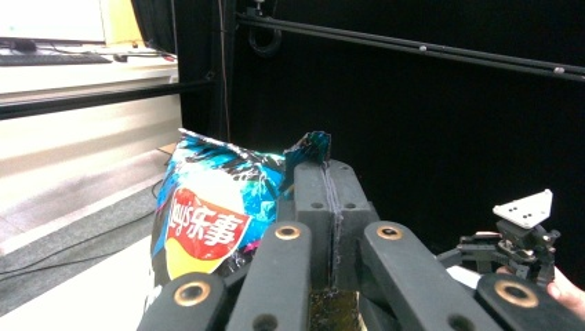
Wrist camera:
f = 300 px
Input: Estimate the real-world distance between the point at (536, 160) and the point at (122, 146). Give it in metres. Roughly is fine. Number only.
Output: 1.9
Input: which is nearer, the point at (424, 120) or the point at (32, 106)
Output: point at (32, 106)
Input: How far off is the point at (454, 192) from the point at (189, 98) (metres)? Roughly is fine. Number only.
Output: 1.2
Input: Checking: how far is the point at (189, 98) from my camera right now (metres)? Roughly is fine. Number only.
Output: 1.4
Input: Distance between the point at (424, 120) and the point at (32, 106) please
Give it in metres. Roughly is fine. Number only.
Output: 1.3
Input: Tell me the distance from the viewpoint to the point at (454, 192). Give it in metres. Roughly is fine. Number only.
Output: 1.2
Input: What is the depth value of the point at (536, 160) (metres)? Roughly is fine. Number only.
Output: 1.0
Input: In this picture, how far from the camera is the point at (148, 108) (metres)? Roughly is fine. Number only.
Output: 1.7
